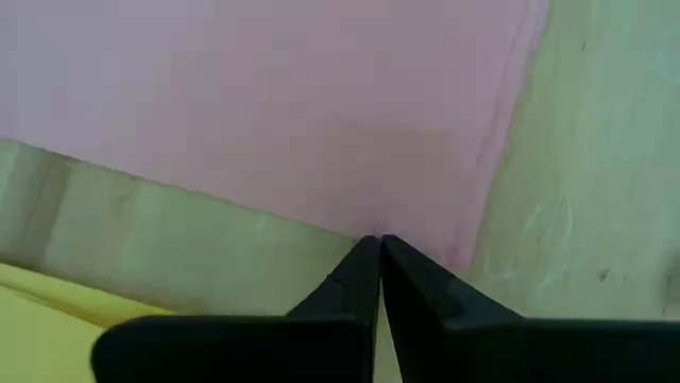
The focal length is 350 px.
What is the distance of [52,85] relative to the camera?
0.10 m

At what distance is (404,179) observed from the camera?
0.10 m

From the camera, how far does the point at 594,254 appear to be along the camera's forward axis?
102mm

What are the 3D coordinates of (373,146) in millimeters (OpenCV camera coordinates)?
(9, -15, 105)

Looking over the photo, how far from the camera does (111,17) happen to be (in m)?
0.10

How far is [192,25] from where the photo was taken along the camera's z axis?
105mm

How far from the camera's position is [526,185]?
0.338 ft

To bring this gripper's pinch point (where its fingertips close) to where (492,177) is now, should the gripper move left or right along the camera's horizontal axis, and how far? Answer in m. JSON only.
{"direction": "right", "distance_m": 0.035}

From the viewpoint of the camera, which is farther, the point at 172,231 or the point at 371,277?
the point at 172,231

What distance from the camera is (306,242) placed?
10.4 centimetres

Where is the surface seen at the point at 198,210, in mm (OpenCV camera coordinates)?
(-44, 4, 104)

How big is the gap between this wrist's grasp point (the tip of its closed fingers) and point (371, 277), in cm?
3.4

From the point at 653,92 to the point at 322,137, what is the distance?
0.10 metres

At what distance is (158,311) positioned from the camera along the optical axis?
0.339 feet

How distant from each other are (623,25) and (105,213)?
16.7cm

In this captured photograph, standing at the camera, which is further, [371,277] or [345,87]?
[345,87]

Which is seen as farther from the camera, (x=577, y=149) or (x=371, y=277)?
(x=577, y=149)

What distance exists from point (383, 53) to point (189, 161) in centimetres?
6.8

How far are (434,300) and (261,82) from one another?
3.12 inches

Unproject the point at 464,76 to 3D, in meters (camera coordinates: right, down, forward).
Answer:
(0.037, -0.036, 0.104)

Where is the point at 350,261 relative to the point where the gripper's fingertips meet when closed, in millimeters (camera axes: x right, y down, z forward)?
(-8, -3, -25)

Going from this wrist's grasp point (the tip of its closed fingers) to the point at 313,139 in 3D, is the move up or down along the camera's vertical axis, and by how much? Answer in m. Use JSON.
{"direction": "up", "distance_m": 0.036}

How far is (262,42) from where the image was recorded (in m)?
0.10

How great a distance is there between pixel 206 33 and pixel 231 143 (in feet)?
0.11

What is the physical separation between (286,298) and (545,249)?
7.9 cm
